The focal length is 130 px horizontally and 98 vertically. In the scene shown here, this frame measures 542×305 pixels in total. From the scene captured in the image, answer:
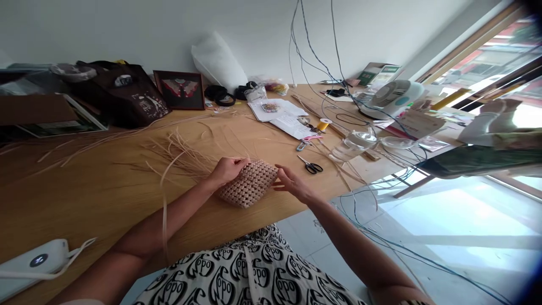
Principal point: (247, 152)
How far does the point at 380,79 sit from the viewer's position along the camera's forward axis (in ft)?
4.918

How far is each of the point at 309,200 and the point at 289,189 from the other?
48mm

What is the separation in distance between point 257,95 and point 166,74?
19.90 inches

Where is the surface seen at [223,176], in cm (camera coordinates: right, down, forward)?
(-5.0, 6.8, 27.8)

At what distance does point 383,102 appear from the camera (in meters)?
0.826

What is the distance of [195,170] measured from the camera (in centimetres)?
42.8

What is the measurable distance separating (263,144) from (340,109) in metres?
0.812

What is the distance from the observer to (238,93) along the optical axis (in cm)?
90.4

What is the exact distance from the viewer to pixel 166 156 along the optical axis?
46.1 cm

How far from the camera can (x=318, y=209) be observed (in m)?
0.276

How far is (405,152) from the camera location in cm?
64.8

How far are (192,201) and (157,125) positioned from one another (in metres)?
0.517

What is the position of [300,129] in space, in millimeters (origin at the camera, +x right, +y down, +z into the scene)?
(271, -149, 675)

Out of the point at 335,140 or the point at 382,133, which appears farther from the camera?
the point at 382,133

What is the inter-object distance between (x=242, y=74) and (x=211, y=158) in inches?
37.64

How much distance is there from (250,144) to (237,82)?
0.737 metres

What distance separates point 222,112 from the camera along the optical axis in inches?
28.76

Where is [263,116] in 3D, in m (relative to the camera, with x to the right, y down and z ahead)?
(0.090, -0.259, 0.736)

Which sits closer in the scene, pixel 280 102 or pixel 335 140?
pixel 335 140

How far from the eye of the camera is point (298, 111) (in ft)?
2.707

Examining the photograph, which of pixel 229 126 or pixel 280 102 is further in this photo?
pixel 280 102
